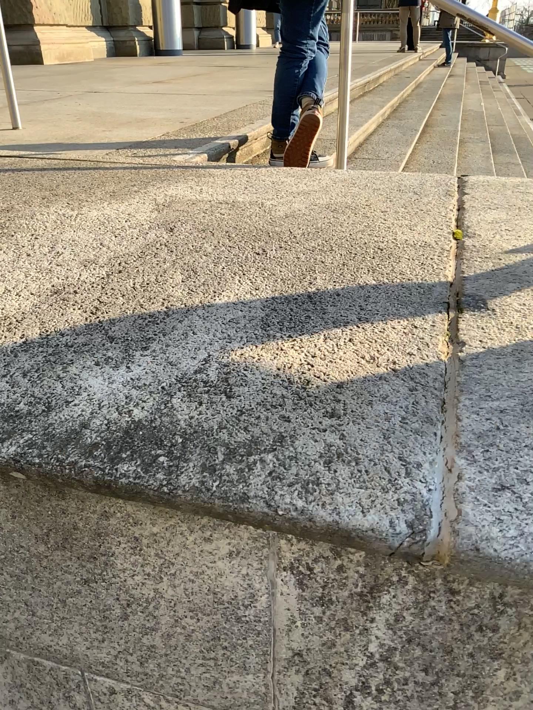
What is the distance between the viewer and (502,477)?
1.77ft

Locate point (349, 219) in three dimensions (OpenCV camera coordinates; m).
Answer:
(0.18, -0.27, 1.23)

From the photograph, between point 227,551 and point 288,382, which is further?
point 227,551

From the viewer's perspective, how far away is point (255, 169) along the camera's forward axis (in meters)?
1.73

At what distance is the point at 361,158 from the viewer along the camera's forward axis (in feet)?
11.5

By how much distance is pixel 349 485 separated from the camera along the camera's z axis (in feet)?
1.78

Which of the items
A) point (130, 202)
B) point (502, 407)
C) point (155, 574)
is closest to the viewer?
point (502, 407)

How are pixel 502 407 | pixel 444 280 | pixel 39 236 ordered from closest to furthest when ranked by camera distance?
pixel 502 407
pixel 444 280
pixel 39 236

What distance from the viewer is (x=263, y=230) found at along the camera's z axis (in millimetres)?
1157

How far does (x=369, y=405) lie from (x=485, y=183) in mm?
1140

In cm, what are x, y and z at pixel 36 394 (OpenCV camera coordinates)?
(-26, 5, 68)

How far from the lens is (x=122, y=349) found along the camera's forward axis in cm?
76

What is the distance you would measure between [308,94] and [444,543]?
2.28m

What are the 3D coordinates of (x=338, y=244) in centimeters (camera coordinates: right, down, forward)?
(13, -19, 108)

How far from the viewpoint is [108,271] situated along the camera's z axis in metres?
0.99

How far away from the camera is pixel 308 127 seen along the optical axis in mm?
2422

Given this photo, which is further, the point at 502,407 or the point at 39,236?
the point at 39,236

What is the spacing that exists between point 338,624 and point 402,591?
0.37ft

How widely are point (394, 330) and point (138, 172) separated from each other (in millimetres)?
1155

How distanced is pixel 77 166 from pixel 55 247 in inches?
31.3

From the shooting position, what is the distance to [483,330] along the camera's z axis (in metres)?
0.79

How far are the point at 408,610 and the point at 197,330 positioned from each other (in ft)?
1.43

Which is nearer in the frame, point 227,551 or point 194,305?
point 227,551
